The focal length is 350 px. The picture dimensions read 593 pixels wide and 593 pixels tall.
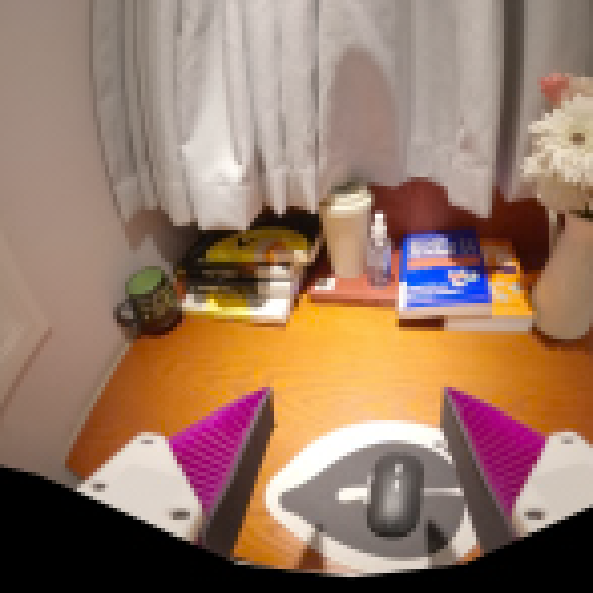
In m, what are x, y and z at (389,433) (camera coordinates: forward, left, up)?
(0.417, -0.112, -0.178)

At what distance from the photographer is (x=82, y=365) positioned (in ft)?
1.686

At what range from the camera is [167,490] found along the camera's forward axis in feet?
0.273

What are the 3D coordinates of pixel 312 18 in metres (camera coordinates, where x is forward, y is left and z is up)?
(0.329, -0.005, 0.332)

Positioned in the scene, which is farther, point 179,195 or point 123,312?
point 123,312

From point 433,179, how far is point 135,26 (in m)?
0.571

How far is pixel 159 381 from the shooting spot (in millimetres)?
550

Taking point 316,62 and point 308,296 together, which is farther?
point 308,296

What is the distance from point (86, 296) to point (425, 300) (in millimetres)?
555

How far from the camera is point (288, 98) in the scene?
0.401 meters

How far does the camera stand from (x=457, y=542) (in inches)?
11.21

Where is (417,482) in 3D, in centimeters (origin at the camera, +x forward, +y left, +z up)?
(33.1, -12.2, -20.7)

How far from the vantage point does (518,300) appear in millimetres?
488

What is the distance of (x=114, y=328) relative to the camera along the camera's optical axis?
58.8 centimetres

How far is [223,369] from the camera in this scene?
0.553 meters

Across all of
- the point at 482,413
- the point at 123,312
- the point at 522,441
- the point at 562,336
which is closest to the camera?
the point at 522,441

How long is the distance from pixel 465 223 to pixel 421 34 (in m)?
0.369

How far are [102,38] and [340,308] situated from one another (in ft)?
2.055

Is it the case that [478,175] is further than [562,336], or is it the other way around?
[562,336]

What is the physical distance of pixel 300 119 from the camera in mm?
417

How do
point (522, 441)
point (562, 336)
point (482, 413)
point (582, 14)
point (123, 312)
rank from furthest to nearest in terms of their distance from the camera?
1. point (123, 312)
2. point (562, 336)
3. point (582, 14)
4. point (482, 413)
5. point (522, 441)

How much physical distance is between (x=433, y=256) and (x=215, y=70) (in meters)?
0.468

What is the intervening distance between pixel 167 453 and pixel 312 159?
1.423ft
